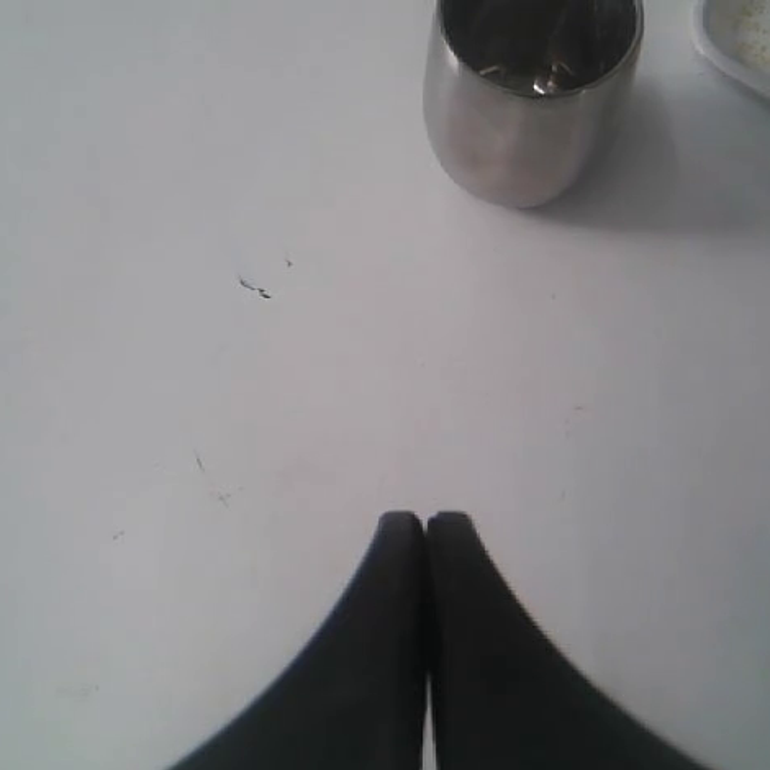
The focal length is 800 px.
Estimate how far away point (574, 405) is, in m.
0.299
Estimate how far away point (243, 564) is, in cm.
27.4
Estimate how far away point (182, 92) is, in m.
0.352
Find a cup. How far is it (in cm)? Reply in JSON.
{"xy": [529, 77], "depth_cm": 32.5}
